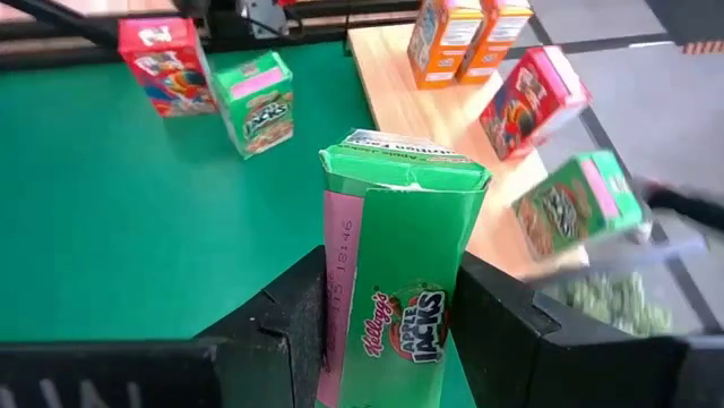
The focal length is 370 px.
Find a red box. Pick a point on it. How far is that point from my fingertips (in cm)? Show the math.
Where the fingertips would meet: pixel (395, 264), depth: about 10.9 cm
Red box: pixel (160, 44), depth: about 37.7 cm
Ahead = object depth - fingertip depth = 37.7 - 10.9 = 26.8 cm
Right of the fingertips: about -21.7 cm
Down from the fingertips: about -18.0 cm
Total distance = sqrt(ahead^2 + right^2 + down^2) = sqrt(26.8^2 + (-21.7)^2 + (-18.0)^2) = 38.9 cm
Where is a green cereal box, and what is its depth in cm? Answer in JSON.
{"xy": [252, 85], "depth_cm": 36.9}
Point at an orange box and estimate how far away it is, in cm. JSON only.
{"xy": [448, 22], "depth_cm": 39.1}
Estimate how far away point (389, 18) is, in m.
0.59
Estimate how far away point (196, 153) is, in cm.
46.5
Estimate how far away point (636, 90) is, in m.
1.78
